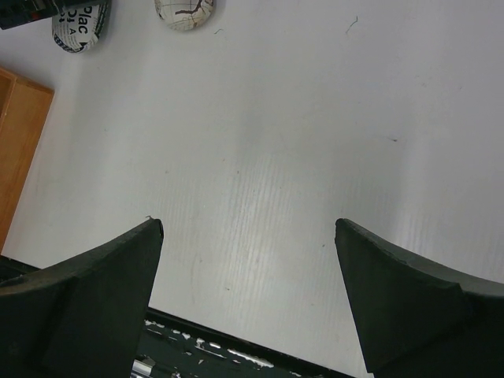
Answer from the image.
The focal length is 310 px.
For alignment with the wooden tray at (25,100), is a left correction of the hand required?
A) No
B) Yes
B
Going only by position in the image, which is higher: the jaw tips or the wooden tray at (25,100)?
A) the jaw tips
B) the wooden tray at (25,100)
B
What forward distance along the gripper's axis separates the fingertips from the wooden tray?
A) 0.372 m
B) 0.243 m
B
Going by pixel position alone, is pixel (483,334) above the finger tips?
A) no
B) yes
A
